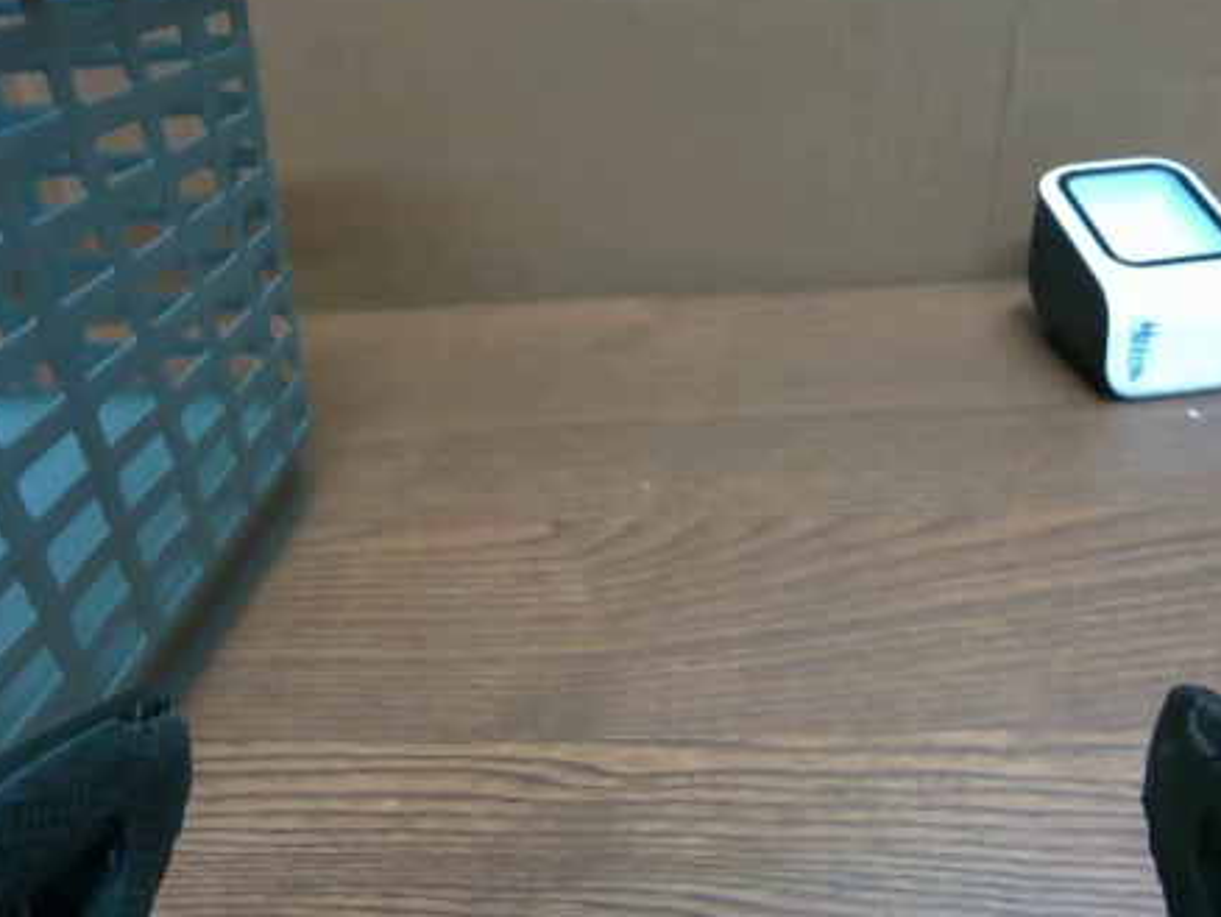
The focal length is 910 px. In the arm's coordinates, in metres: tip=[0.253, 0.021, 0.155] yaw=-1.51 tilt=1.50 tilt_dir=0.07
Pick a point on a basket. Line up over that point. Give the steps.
Basket: pixel (32, 402)
Going straight down, the gripper lands: below the image
Error right in the image ≈ -0.170 m
Error up in the image ≈ 0.148 m
Image right, in the arm's axes = (cos(yaw), sin(yaw)) = (cos(-1.51), sin(-1.51)) = (0.061, -0.998)
Image up, in the arm's axes = (-sin(yaw), cos(yaw)) = (0.998, 0.061)
Move = error right × image right + error up × image up = -0.170 × (0.061, -0.998) + 0.148 × (0.998, 0.061) = (0.137, 0.179) m
Goal = tip + move = (0.253, 0.021) + (0.137, 0.179) = (0.390, 0.200) m
Distance to move = √(0.137² + 0.179²) = 0.225 m
Already lined up (within 0.02 m)? 0.225 ≥ 0.02, so no
